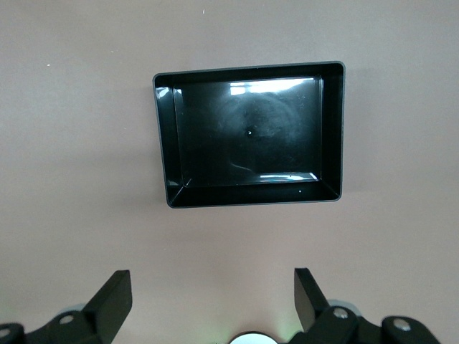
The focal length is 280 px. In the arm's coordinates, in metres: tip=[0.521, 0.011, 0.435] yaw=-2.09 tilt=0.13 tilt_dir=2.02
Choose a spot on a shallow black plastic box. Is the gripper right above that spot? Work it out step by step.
Shallow black plastic box: at (249, 132)
Going straight down, the gripper lands at: (239, 155)
Offset right in the picture ≈ 0.022 m
Offset up in the picture ≈ 0.047 m
Picture right, in the arm's axes = (cos(yaw), sin(yaw)) = (cos(-2.09), sin(-2.09)) = (-0.496, -0.868)
Picture up, in the arm's axes = (-sin(yaw), cos(yaw)) = (0.868, -0.496)
Move = offset right × picture right + offset up × picture up = 0.022 × (-0.496, -0.868) + 0.047 × (0.868, -0.496) = (0.030, -0.042) m
Goal = tip + move = (0.521, 0.011) + (0.030, -0.042) = (0.551, -0.031) m
Length of the move = √(0.030² + (-0.042)²) = 0.052 m
Lined up (within 0.02 m)? 0.052 ≥ 0.02, so no
